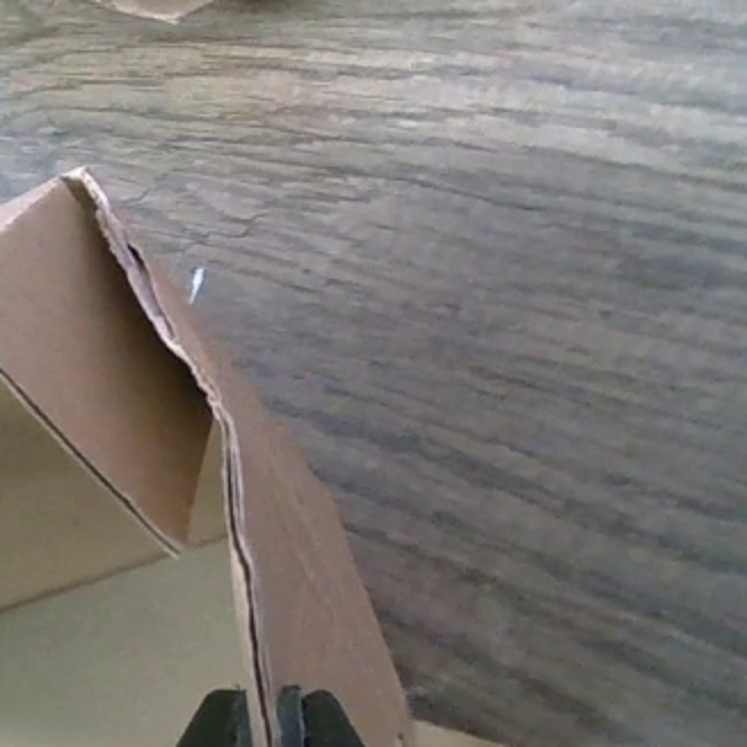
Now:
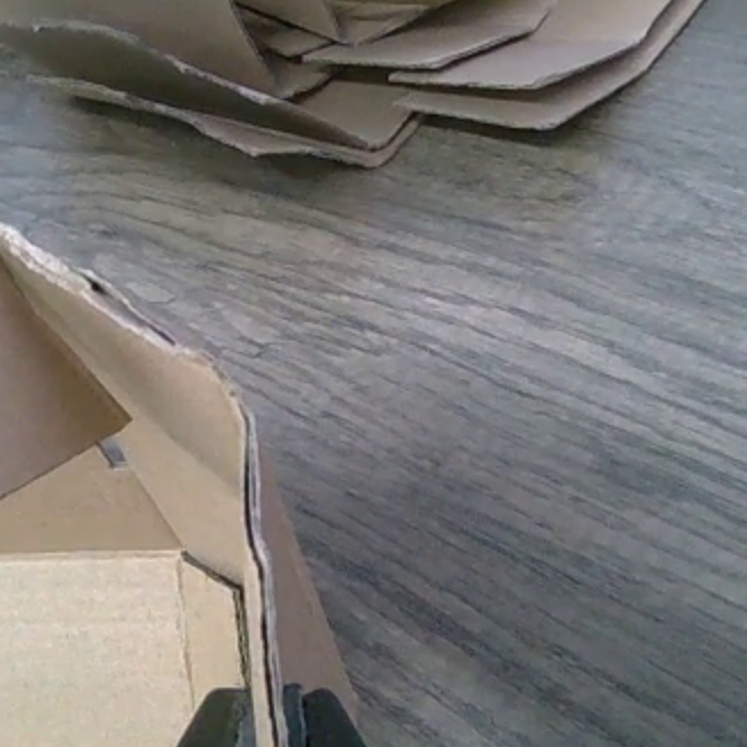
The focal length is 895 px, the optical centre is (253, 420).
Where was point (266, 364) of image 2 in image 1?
[256, 241]
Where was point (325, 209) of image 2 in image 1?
[272, 43]
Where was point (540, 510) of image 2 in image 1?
[570, 334]
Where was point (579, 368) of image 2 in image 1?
[581, 163]
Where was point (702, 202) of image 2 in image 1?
out of view
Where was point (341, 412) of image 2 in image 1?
[345, 275]
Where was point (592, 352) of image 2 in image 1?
[593, 140]
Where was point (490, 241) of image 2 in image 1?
[455, 33]
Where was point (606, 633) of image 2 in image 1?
[662, 451]
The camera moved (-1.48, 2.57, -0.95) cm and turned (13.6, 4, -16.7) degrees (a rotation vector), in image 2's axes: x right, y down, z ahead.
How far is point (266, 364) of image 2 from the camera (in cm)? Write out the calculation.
In image 1: (256, 241)
Lens distortion: small
Corrected for the turn = (256, 241) rotated by (-13.6, -4, 16.7) degrees = (214, 452)
Disparity in y = 452 - 364 = 88 px
Pixels from centre = 452 - 420 = 32 px
Depth = (focal length * move down - pixels from centre * move ahead) / disparity = (895 * 2.57 - 32 * (-0.95)) / 88 = (2300.15 - (-30.4)) / 88 = 2330.55 / 88 = 26.5 cm
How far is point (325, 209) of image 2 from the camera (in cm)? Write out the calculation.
In image 1: (272, 43)
Lens distortion: small
Corrected for the turn = (272, 43) rotated by (-13.6, -4, 16.7) degrees = (282, 283)
Disparity in y = 283 - 209 = 74 px
Pixels from centre = 283 - 420 = -137 px
Depth = (focal length * move down - pixels from centre * move ahead) / disparity = (895 * 2.57 - (-137) * (-0.95)) / 74 = (2300.15 - 130.15) / 74 = 2170 / 74 = 29.3 cm
